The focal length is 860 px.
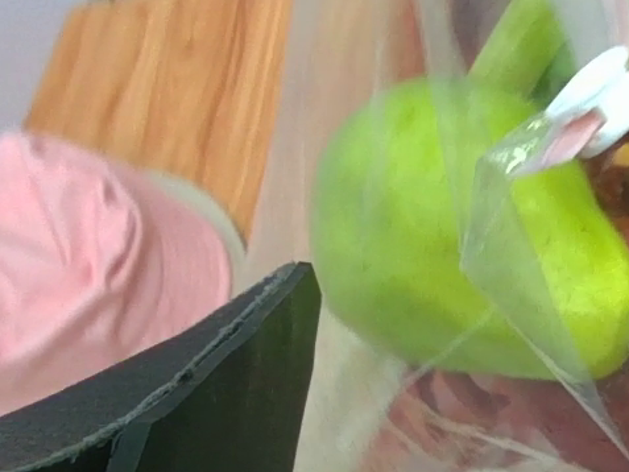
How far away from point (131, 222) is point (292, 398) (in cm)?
47.2

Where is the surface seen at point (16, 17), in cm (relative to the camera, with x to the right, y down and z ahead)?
(-26.9, -20.4, 86.1)

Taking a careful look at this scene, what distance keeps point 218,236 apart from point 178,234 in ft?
0.12

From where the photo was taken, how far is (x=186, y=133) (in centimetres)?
76.9

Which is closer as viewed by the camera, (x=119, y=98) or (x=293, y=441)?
(x=293, y=441)

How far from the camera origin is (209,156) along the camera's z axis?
0.75 m

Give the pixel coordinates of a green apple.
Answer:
(466, 231)

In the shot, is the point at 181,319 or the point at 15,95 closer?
the point at 181,319

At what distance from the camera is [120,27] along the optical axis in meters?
0.88

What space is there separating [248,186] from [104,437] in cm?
63.1

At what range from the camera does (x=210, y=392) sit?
0.333ft

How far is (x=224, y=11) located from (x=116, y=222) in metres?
0.32

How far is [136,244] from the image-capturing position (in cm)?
58.6

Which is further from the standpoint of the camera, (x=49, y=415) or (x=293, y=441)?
(x=293, y=441)

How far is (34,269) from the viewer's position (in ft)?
1.96

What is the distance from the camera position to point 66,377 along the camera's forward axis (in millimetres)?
571

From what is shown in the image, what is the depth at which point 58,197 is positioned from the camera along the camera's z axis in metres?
0.61

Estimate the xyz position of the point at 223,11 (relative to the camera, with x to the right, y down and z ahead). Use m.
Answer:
(-0.083, -0.214, 0.839)
